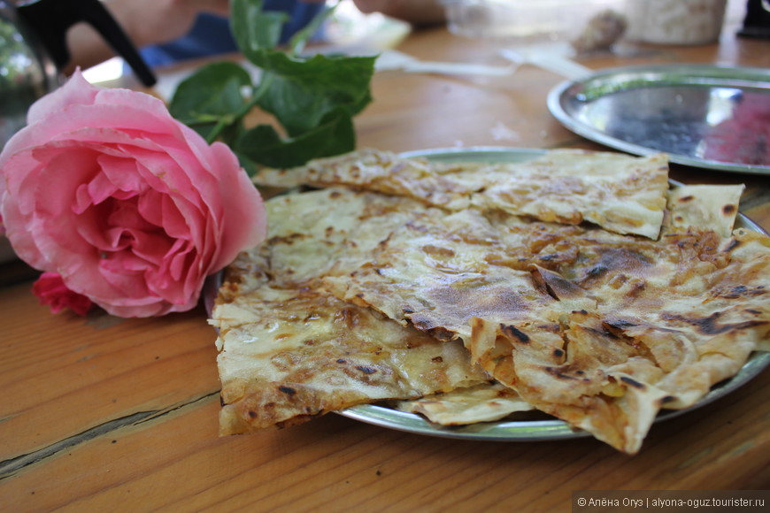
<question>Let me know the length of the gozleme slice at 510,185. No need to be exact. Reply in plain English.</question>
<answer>I'd put the gozleme slice at 510,185 at 159mm.</answer>
